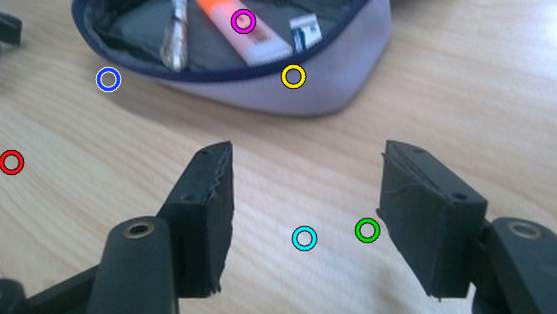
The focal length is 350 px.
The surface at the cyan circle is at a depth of 0.142 meters.
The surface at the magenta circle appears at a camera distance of 0.216 meters.
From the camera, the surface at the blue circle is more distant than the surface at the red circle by 0.038 meters.
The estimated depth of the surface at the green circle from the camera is 0.139 meters.
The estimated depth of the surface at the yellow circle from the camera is 0.158 meters.
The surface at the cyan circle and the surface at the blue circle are 0.191 meters apart.
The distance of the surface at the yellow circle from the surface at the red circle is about 0.180 meters.
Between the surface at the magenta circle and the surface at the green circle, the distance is 0.151 meters.
